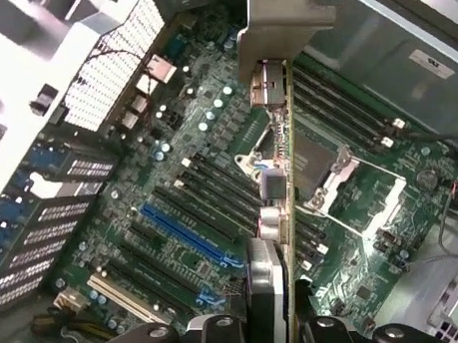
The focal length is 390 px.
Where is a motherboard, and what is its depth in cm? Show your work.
Pixel: (158, 251)
Edges: (123, 142), (386, 297)
Size in the image = √((386 − 123)² + (297 − 142)²) = 305 px
Actual size ≈ 29.3 cm
Distance from the camera = focal length × actual size / size in the image = 390 × 29.3 / 305 = 37.5 cm
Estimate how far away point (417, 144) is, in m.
0.376
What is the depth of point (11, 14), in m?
0.362
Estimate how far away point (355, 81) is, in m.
0.372
